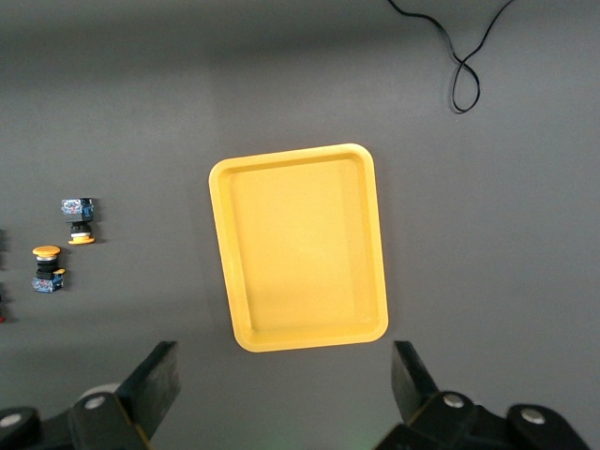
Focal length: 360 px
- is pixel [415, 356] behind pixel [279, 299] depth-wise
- No
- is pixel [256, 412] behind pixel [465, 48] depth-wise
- Yes
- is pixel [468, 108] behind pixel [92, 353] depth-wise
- No
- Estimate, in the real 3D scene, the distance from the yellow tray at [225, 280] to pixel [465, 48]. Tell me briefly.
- Approximately 53.9cm.
